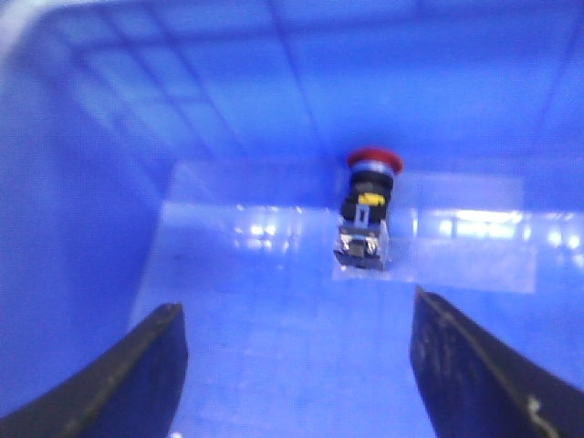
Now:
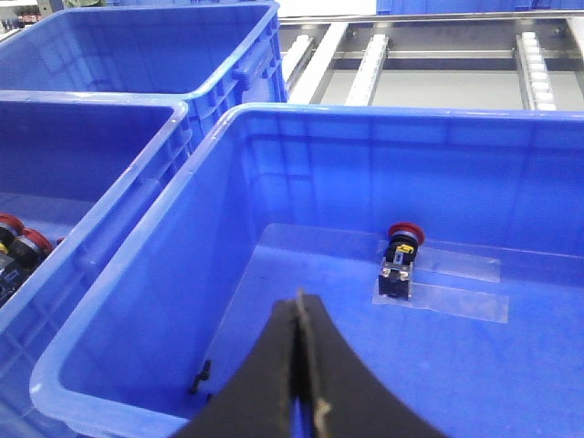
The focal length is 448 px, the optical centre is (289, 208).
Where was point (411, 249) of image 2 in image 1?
[380, 200]
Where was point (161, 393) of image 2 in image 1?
out of view
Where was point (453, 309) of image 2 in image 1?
[453, 276]
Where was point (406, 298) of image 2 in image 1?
[380, 268]
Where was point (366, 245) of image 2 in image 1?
[319, 181]
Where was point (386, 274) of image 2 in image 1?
[345, 244]
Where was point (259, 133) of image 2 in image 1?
[90, 42]
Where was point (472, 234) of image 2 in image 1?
[478, 144]
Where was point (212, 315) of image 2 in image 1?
[101, 344]
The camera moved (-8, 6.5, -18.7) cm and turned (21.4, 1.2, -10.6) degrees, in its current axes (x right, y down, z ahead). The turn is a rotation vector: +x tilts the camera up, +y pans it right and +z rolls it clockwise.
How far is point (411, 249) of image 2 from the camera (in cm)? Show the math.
Match in image 1: (380, 200)
Lens distortion: small
With the camera's turn undone = (380, 200) rotated by (-21.4, -1.2, 10.6) degrees = (360, 391)
Parallax in y = 391 - 249 = 142 px
Pixels from centre = 391 - 208 = 183 px
Depth = (focal length * move down - pixels from centre * move ahead) / parallax = (448 * 6.5 - 183 * (-18.7)) / 142 = (2912 - (-3422.1)) / 142 = 6334.1 / 142 = 44.6 cm
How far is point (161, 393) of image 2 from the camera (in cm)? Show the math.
Match in image 1: out of view, so can't triangulate
Depth ≈ 36.1 cm
